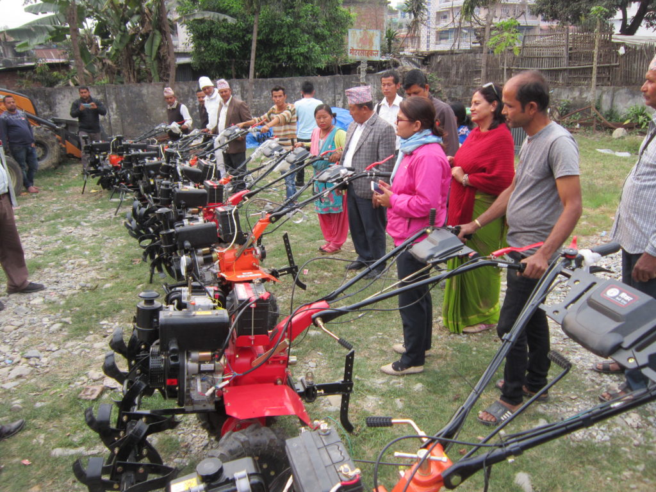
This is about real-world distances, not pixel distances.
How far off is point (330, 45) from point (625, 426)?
19.4 meters

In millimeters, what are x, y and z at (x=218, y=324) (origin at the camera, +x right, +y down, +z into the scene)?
(-528, 377, 2480)

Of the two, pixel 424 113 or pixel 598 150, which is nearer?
pixel 424 113

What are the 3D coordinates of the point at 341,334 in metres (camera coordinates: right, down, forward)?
(0.11, 0.75, 4.38)

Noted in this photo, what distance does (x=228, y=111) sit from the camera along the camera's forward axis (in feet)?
25.9

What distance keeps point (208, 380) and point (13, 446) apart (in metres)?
1.45

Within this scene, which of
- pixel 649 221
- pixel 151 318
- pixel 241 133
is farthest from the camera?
pixel 241 133

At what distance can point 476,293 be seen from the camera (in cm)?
416

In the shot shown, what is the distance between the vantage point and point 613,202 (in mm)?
7379

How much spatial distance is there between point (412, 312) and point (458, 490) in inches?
45.8

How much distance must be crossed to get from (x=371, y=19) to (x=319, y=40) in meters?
11.2

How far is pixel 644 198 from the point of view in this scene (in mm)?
3023

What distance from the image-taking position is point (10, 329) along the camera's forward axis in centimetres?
462

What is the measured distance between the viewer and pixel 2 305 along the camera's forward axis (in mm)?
5047

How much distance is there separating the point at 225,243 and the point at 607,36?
53.7ft

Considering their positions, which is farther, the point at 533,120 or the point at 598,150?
the point at 598,150

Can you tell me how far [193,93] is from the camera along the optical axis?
14.8m

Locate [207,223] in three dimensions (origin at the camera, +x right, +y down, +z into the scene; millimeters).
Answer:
(-943, -173, 4031)

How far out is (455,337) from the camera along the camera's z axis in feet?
13.8

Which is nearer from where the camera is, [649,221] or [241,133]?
[649,221]

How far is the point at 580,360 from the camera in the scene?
3.84 meters

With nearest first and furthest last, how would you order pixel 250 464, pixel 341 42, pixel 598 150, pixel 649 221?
1. pixel 250 464
2. pixel 649 221
3. pixel 598 150
4. pixel 341 42

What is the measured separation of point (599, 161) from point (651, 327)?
9.91m
